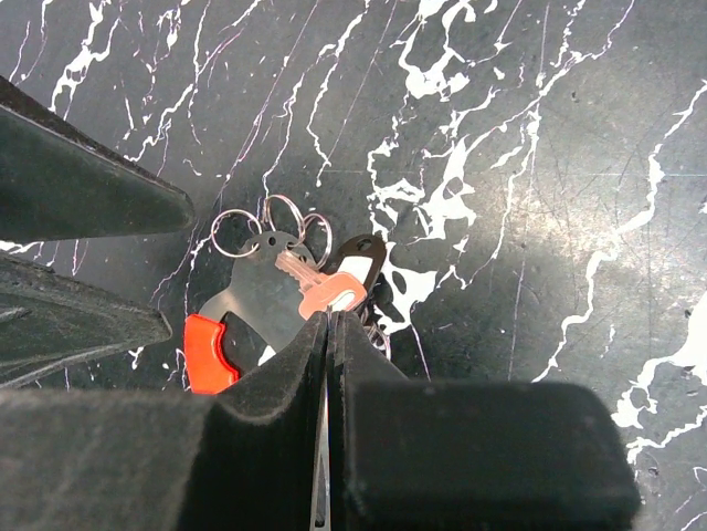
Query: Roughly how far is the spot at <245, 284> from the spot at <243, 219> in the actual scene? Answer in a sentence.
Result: Measured point to point, the spot at <245, 284> and the spot at <243, 219> are 31 millimeters apart.
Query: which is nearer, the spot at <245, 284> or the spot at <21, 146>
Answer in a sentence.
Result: In this photo, of the spot at <245, 284> and the spot at <21, 146>, the one closer to the camera is the spot at <21, 146>.
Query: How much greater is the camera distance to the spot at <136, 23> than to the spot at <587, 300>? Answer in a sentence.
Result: Relative to the camera, the spot at <136, 23> is deeper than the spot at <587, 300> by 71 millimeters.
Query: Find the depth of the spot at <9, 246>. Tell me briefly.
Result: The scene depth at the spot at <9, 246> is 259 millimeters.
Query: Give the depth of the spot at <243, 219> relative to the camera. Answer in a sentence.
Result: The spot at <243, 219> appears at a camera distance of 203 millimeters.
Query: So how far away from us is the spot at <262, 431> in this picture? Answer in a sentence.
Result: The distance from the camera to the spot at <262, 431> comes out to 45 millimeters.
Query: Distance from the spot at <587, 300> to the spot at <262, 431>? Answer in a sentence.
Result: Going straight from the spot at <262, 431> to the spot at <587, 300> covers 144 millimeters.
